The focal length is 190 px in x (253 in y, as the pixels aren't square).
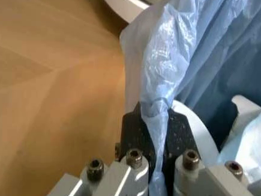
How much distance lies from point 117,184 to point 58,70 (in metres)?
0.42

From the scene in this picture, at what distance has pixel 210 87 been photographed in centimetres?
20.8

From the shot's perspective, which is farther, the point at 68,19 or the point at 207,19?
the point at 68,19

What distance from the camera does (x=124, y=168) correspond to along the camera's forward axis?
0.08 meters

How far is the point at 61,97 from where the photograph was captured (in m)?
0.43

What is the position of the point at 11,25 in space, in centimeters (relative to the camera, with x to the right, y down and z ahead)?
(-29.4, -13.3, 48.8)

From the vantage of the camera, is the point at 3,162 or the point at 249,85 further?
the point at 3,162

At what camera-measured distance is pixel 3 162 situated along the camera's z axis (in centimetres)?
35.3

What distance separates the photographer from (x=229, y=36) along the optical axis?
166 mm

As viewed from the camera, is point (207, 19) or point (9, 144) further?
point (9, 144)

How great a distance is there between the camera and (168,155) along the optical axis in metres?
0.10

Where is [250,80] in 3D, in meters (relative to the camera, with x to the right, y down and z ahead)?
(0.127, -0.014, 0.201)

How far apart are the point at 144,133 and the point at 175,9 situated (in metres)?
0.06

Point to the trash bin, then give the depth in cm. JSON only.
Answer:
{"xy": [233, 53], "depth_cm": 18.2}

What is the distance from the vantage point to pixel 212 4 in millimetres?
130

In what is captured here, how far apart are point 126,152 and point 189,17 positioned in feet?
0.22

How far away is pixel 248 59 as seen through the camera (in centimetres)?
18.8

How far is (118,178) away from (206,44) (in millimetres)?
121
